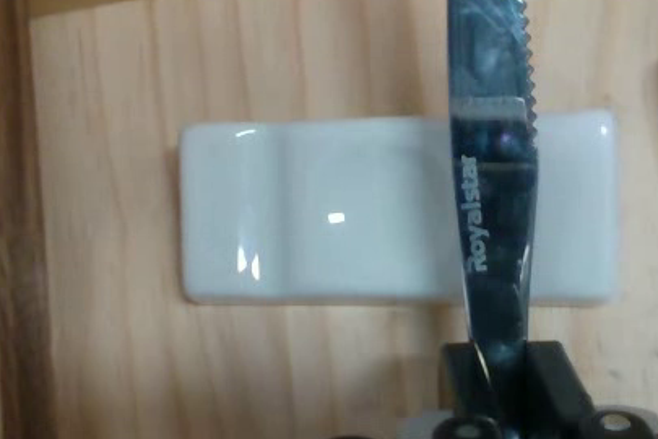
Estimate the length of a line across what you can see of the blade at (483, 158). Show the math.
Physical size ≈ 1.6 cm
Endpoints: (454, 160), (537, 156)
Size in the image = √((537 − 454)² + (160 − 156)²) = 83 px
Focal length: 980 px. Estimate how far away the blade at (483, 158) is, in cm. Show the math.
Distance = focal length × physical size ÷ size in the image = 980 × 1.6 ÷ 83 = 18.9 cm
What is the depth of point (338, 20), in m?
0.25
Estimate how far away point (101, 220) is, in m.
0.26
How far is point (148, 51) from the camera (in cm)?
26.2
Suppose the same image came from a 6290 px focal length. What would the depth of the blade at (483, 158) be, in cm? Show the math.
Distance = focal length × physical size ÷ size in the image = 6290 × 1.6 ÷ 83 = 121.3 cm
